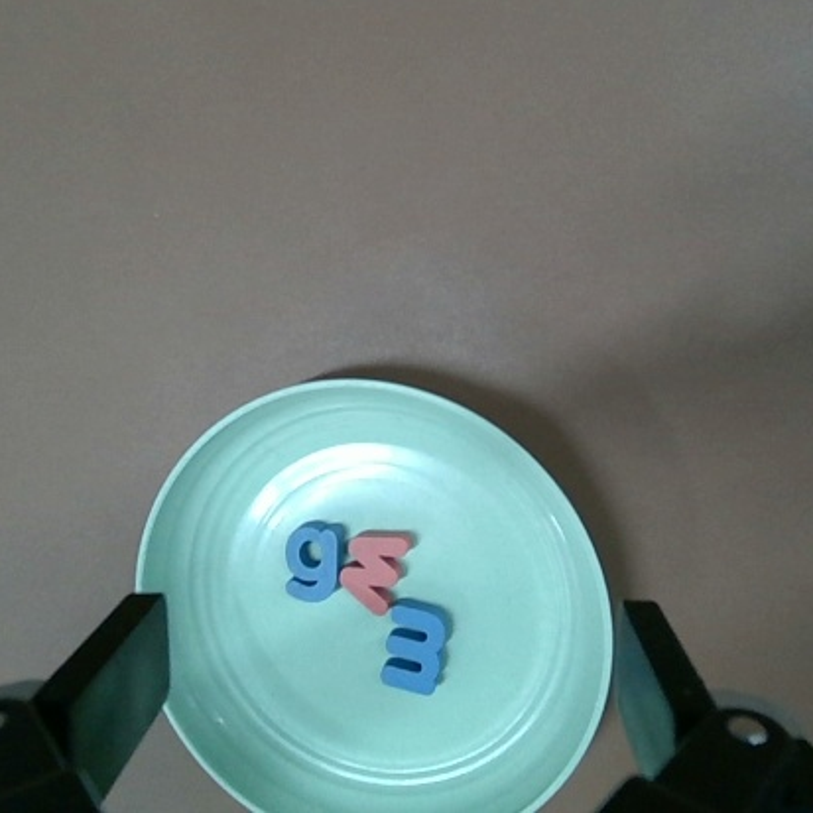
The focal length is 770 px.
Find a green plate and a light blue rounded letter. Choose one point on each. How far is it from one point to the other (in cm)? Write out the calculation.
Green plate: pixel (497, 715), depth ~ 31.8 cm
Light blue rounded letter: pixel (317, 560), depth ~ 33.1 cm
Offset in the image plane ~ 9.9 cm
Depth offset = 33.1 - 31.8 = 1.3 cm
Straight-line distance = sqrt(offset in the image plane**2 + depth offset**2) = sqrt(9.9**2 + 1.3**2) = 10.0 cm
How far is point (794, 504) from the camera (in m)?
0.293
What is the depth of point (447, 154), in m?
0.309
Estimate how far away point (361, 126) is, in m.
0.316
